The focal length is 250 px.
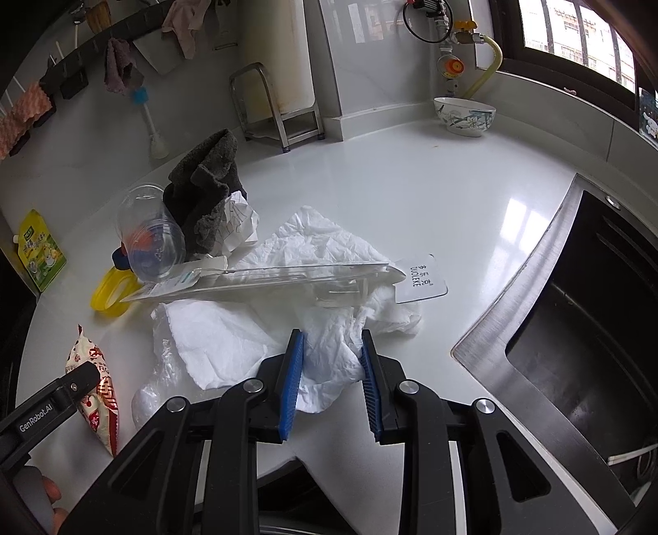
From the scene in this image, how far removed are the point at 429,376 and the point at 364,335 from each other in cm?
4.3

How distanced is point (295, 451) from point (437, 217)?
20.4 centimetres

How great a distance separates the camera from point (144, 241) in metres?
0.15

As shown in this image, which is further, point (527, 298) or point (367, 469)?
point (527, 298)

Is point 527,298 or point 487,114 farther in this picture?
point 487,114

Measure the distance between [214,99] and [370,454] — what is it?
0.63 metres

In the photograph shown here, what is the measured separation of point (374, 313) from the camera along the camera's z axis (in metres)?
0.13

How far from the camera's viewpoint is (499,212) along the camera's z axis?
0.20 m

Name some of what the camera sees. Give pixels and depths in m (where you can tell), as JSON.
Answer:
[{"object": "crumpled white tissue", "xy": [325, 362], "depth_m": 0.111}, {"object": "clear plastic package", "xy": [267, 280]}, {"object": "steel sink", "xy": [576, 329]}, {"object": "bowl", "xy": [465, 115], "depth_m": 0.303}]

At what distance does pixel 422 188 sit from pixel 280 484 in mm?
271

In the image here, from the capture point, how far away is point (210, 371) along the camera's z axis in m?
0.10

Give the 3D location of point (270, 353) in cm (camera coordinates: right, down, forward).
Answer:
(-2.9, 3.5, 11.7)

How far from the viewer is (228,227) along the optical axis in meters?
0.17

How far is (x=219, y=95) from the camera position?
403mm

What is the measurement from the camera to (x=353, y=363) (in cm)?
10.7

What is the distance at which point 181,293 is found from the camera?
122mm

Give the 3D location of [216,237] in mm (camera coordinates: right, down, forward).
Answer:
(-77, -29, 157)

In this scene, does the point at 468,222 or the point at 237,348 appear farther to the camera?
the point at 468,222
